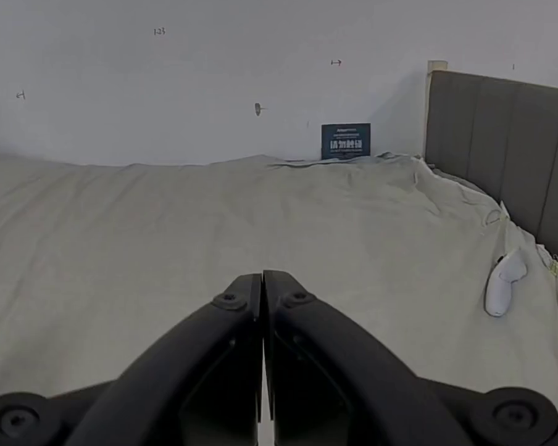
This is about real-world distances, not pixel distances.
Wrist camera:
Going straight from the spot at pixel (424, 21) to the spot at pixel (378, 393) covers 1.285 m.
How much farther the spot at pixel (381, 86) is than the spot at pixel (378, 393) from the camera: 1.056 m.
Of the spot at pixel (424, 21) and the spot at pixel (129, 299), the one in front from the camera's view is the spot at pixel (129, 299).
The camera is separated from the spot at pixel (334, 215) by 0.768 m.
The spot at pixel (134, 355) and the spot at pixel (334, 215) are 0.497 m apart.
